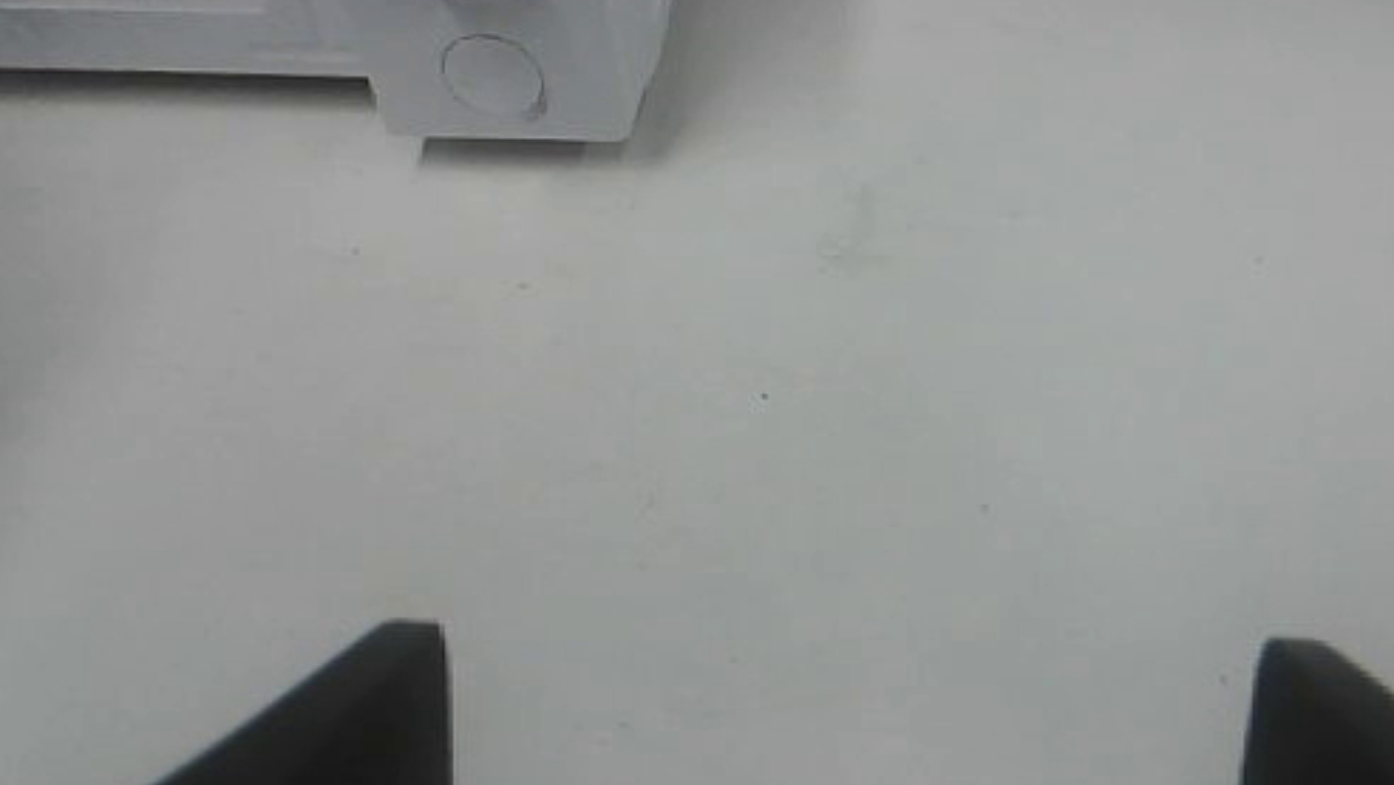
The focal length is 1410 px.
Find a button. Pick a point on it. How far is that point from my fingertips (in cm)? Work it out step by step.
Where the fingertips would meet: pixel (863, 731), depth ≈ 12.0 cm
Button: pixel (494, 75), depth ≈ 50.9 cm
Ahead = object depth − fingertip depth = 50.9 − 12.0 = 38.9 cm
Right of the fingertips ≈ -13.2 cm
Down from the fingertips ≈ -13.5 cm
Total distance = √(ahead² + right² + down²) = √(38.9² + (-13.2)² + (-13.5)²) = 43.2 cm
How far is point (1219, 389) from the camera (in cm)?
45.8
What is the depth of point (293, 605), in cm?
41.0
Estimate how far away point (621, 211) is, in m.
0.525
